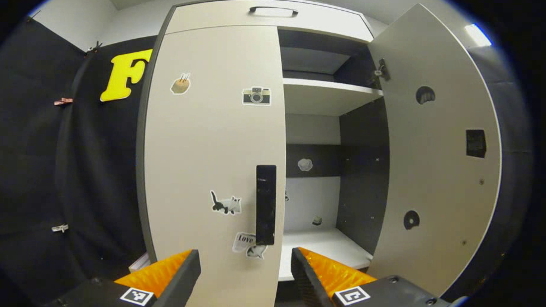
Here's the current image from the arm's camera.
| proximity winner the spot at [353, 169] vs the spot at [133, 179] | spot at [353, 169] |
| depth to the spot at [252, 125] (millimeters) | 314 |
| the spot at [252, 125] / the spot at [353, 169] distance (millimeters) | 375 |
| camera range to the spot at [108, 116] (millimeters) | 611 |
